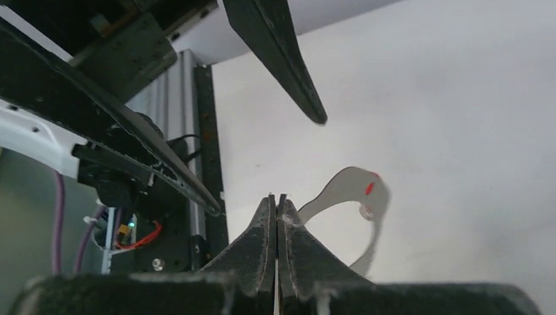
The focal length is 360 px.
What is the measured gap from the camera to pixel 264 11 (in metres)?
0.151

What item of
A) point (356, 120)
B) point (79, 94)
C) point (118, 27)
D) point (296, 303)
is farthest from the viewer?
point (356, 120)

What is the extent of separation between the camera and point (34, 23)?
137 millimetres

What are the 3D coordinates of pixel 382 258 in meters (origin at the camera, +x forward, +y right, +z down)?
(0.365, 0.106, 0.103)

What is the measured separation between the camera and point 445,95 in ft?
1.495

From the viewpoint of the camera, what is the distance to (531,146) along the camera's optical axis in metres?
0.388

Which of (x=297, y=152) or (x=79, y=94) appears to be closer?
(x=79, y=94)

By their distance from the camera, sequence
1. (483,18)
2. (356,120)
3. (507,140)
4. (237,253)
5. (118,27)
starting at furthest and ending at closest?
(483,18), (356,120), (507,140), (118,27), (237,253)

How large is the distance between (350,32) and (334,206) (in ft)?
0.989

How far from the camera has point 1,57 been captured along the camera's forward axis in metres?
0.112

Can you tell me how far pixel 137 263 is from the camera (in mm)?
428

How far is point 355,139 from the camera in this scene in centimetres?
45.5

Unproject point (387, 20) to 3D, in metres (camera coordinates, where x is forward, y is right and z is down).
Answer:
(0.564, 0.169, -0.212)

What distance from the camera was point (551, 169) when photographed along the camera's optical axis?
36.9 cm

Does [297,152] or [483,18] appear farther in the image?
[483,18]

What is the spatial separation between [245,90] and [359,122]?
188 millimetres

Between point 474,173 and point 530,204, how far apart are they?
5.9 centimetres

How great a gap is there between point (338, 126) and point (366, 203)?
11.7cm

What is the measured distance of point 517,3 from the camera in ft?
1.677

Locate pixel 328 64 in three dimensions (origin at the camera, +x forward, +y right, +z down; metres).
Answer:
(0.544, 0.075, -0.139)

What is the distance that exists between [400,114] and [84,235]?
1.434 ft

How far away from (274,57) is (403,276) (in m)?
0.271

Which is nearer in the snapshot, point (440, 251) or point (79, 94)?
point (79, 94)
